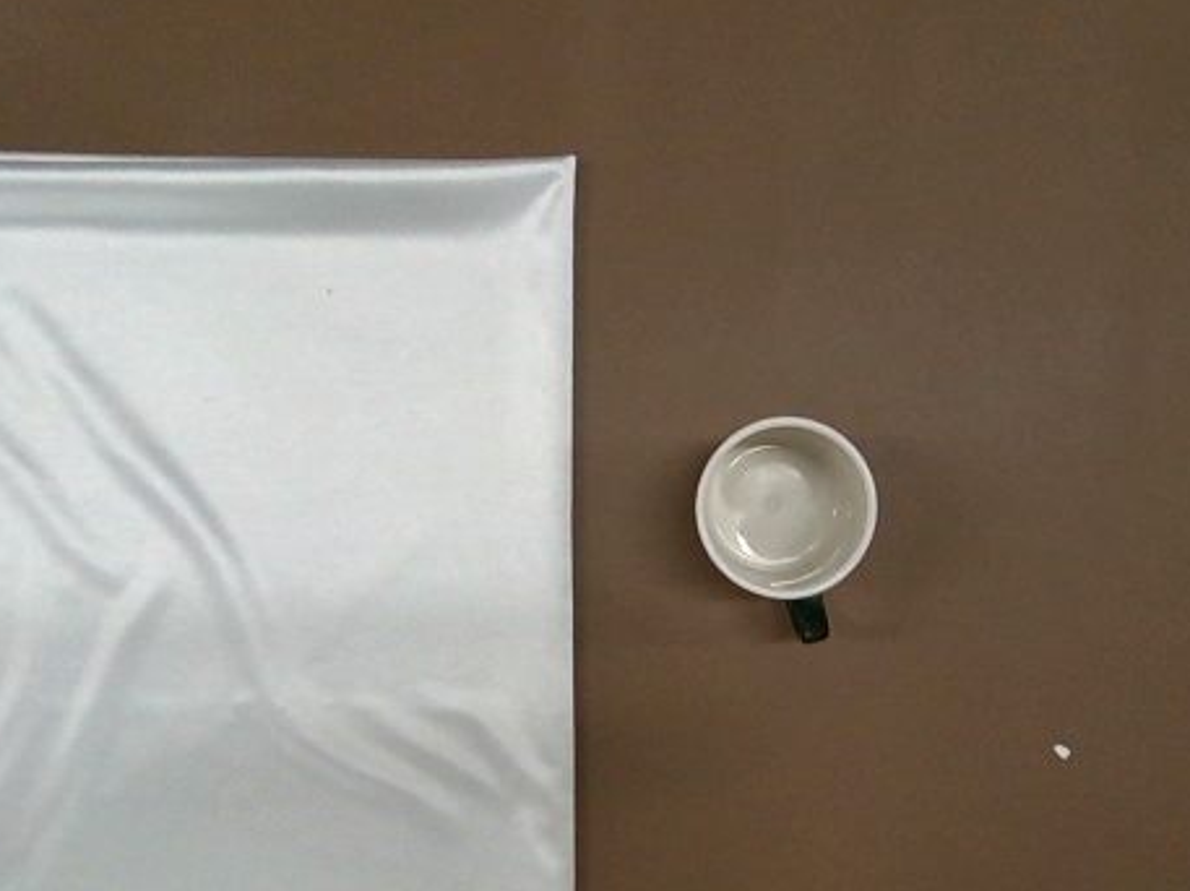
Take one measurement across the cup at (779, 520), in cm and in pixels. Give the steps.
Physical size ≈ 10.3 cm
Edges: (749, 589), (823, 425)
Apparent size = √((823 − 749)² + (589 − 425)²) = 180 px
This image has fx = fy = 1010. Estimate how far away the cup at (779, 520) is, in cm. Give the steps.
Distance from the camera = focal length × physical size / apparent size = 1010 × 10.3 / 180 = 57.8 cm
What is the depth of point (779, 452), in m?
0.605
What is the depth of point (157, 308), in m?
0.608
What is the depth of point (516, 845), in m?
0.630
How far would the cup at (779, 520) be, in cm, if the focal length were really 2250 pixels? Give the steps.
Distance from the camera = focal length × physical size / apparent size = 2250 × 10.3 / 180 = 128.8 cm
